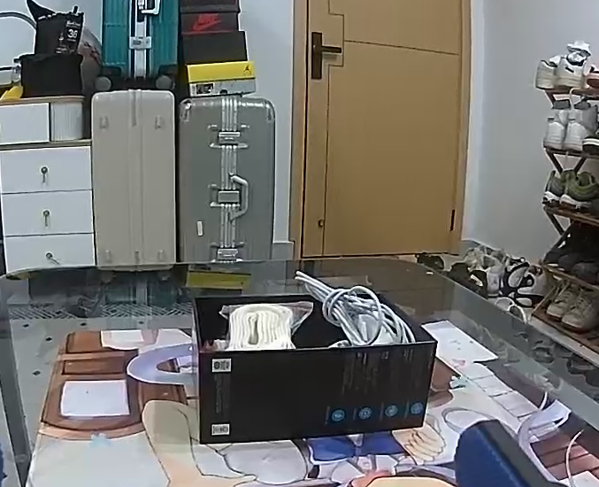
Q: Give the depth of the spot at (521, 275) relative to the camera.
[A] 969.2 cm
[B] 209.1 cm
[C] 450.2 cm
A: B
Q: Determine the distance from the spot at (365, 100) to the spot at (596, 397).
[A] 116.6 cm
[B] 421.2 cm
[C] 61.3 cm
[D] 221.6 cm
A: D
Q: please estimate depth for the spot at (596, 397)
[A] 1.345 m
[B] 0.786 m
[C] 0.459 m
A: C
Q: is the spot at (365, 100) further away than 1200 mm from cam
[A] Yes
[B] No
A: A
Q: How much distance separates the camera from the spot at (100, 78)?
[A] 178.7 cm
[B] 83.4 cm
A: A
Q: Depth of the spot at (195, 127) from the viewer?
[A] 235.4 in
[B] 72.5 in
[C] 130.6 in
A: B
